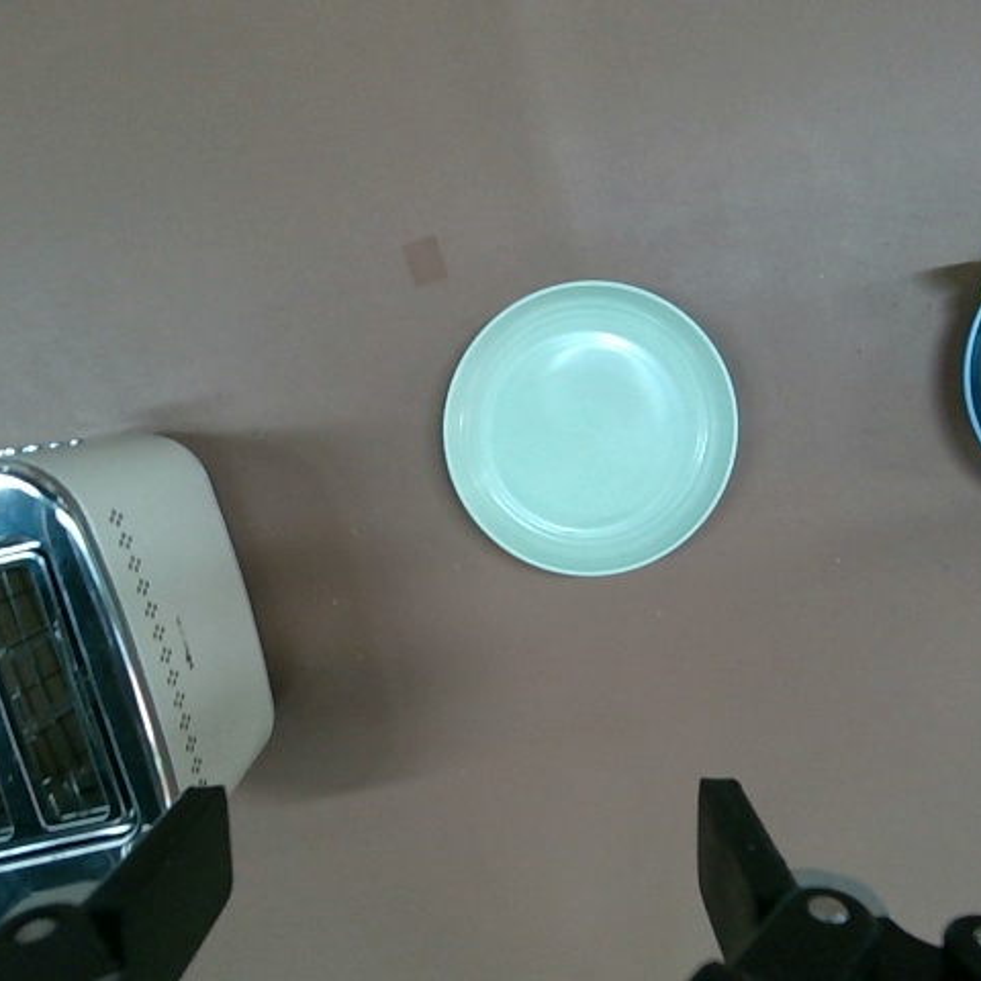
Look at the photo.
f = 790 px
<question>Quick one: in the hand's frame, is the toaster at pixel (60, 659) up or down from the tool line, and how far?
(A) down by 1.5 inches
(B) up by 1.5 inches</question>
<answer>A</answer>
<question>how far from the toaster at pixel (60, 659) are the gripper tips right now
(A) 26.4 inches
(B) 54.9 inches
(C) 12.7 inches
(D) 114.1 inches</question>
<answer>C</answer>
